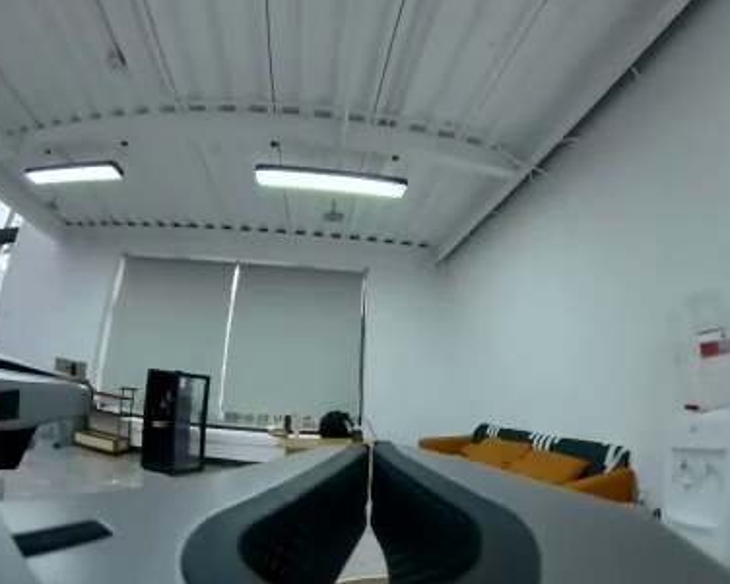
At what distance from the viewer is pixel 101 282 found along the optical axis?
3.279 metres

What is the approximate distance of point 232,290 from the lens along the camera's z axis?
142.35 inches

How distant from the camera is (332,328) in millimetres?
3689

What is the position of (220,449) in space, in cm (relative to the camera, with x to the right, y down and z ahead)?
(-163.7, 174.9, 286.9)

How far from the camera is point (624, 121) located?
50.54 inches

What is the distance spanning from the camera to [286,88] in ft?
5.672

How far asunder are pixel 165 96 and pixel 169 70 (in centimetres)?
23.5

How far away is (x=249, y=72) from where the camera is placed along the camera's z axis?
5.246 ft

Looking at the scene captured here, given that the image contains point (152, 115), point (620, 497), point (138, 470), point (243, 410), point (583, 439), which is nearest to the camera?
point (620, 497)

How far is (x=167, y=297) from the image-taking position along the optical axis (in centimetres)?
346.1

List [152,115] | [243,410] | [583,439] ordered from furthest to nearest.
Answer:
[243,410] > [152,115] > [583,439]

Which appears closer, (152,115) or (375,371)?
(152,115)

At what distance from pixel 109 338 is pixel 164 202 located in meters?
1.959

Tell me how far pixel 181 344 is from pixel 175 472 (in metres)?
1.560

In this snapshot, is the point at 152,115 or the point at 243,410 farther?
the point at 243,410

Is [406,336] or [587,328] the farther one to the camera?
[406,336]

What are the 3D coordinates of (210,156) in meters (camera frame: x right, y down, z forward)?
(-1.362, -1.203, 2.317)

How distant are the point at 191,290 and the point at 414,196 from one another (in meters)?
2.990

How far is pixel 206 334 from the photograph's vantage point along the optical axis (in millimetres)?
3417

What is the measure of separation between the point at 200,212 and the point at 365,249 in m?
2.088

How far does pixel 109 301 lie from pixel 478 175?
465.6 centimetres

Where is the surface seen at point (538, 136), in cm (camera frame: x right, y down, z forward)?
(127.9, -117.0, 185.0)

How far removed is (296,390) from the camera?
3.407 meters
